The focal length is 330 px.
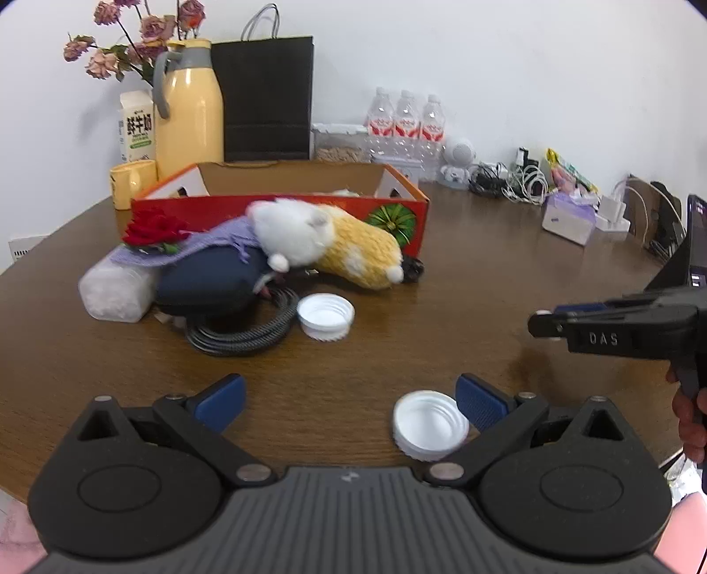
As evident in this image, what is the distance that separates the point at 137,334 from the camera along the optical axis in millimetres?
221

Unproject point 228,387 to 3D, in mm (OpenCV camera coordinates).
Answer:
(-48, 36, 120)

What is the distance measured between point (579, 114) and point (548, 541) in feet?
3.580

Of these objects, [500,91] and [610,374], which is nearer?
[610,374]

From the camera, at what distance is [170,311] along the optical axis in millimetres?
195

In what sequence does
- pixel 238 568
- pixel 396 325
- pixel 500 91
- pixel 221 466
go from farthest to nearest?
pixel 500 91
pixel 396 325
pixel 221 466
pixel 238 568

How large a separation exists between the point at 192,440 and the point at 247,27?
34.20 inches

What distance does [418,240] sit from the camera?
35.2 centimetres

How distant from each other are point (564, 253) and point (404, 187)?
0.291 meters

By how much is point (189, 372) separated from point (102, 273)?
122 millimetres

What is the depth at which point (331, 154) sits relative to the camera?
0.645m

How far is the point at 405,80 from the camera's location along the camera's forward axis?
0.671m

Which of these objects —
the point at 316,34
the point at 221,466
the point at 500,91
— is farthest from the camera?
the point at 500,91

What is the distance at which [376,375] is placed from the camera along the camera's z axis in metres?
0.213

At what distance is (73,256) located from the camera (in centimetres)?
33.0

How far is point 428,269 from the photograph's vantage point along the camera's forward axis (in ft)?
1.162

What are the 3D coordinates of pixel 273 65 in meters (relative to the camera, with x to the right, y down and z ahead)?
(-0.162, -0.478, 0.549)

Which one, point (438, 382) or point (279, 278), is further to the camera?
point (279, 278)

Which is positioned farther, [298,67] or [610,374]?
[298,67]

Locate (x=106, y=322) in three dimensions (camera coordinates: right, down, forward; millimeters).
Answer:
(-211, 24, 227)

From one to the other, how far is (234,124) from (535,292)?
25.67 inches

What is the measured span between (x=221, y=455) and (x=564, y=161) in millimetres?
1059

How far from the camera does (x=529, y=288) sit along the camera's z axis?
0.336 meters
